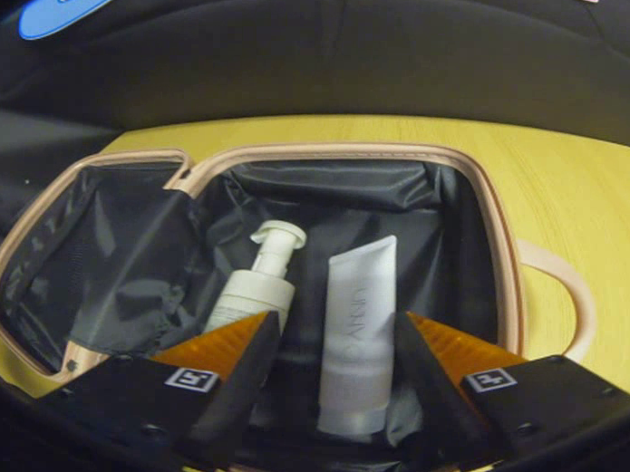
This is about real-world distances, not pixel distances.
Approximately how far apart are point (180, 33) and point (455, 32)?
13.93 inches

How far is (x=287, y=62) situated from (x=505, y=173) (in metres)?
0.322

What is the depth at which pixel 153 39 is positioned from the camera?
25.6cm

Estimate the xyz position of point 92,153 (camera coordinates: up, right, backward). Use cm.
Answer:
(15.7, -40.7, -38.8)

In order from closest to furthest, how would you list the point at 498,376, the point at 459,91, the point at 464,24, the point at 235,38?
the point at 498,376 → the point at 464,24 → the point at 235,38 → the point at 459,91

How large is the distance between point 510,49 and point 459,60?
7.8 cm

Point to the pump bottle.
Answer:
(256,293)

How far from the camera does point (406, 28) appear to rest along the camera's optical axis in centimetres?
23.7

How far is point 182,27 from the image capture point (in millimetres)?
253

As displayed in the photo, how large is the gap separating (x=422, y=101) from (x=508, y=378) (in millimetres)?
424

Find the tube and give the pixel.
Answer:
(361,316)

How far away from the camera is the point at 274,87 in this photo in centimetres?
36.9

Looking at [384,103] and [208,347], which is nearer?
[208,347]

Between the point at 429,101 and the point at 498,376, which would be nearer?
the point at 498,376

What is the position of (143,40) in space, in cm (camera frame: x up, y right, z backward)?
(29.2, -24.2, -25.1)

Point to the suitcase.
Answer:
[338, 150]

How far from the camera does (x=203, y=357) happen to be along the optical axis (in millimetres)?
94

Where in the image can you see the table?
[610, 226]

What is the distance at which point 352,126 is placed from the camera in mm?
388

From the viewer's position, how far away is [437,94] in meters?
0.344

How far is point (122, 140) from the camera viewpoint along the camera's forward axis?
0.417 metres
